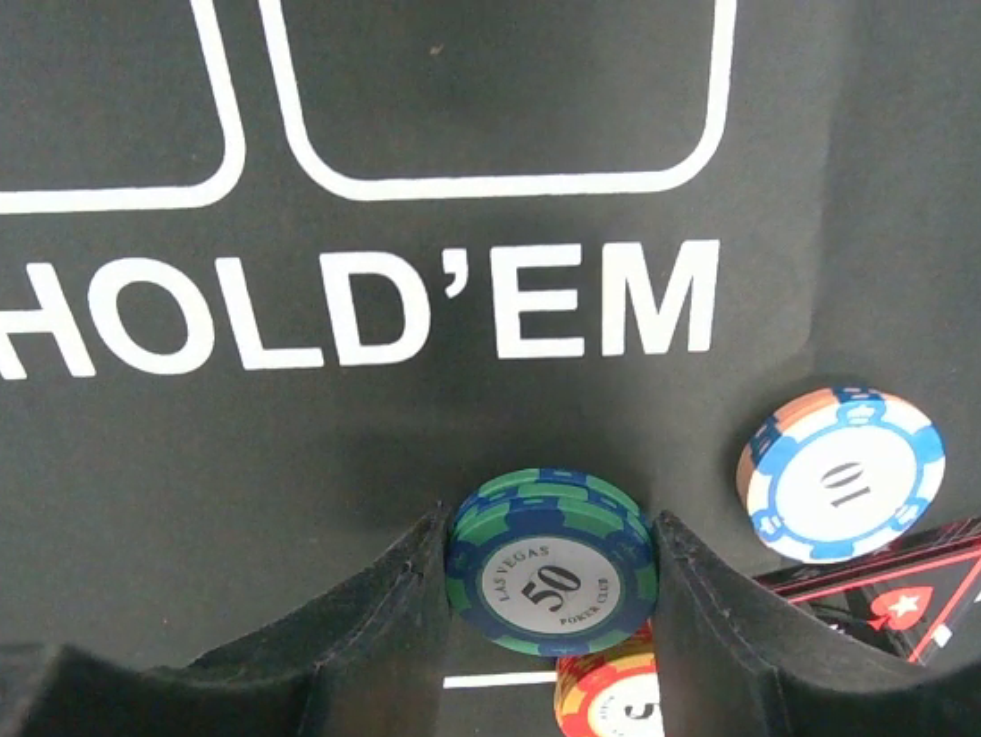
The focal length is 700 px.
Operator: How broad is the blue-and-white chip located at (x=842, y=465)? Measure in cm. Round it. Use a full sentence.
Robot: The width of the blue-and-white chip located at (x=842, y=465) is 4 cm.
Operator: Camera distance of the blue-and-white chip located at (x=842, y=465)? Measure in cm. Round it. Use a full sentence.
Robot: Measured from the camera, the blue-and-white chip located at (x=842, y=465) is 14 cm away.
